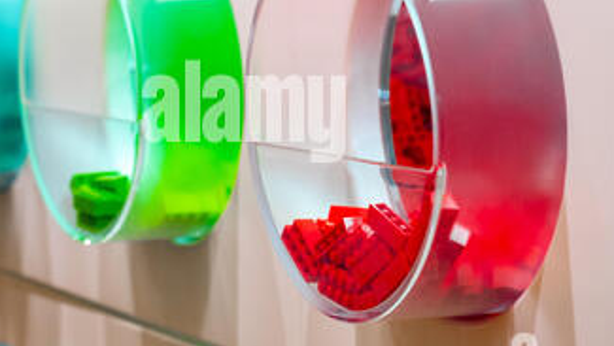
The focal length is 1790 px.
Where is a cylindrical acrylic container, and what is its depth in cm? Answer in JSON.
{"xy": [407, 114], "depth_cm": 146.4}
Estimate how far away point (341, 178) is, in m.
1.390
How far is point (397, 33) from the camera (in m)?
1.485
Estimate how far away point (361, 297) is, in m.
1.357
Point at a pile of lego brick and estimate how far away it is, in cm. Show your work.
Position in the image: (356, 252)
Edge pixels: (291, 256), (420, 246)
Size in pixels = √((420 - 291)² + (256 - 246)²) = 129 px
Actual size ≈ 9.8 cm
Depth = focal length · actual size / size in pixels = 1790 · 9.8 / 129 = 136.0 cm
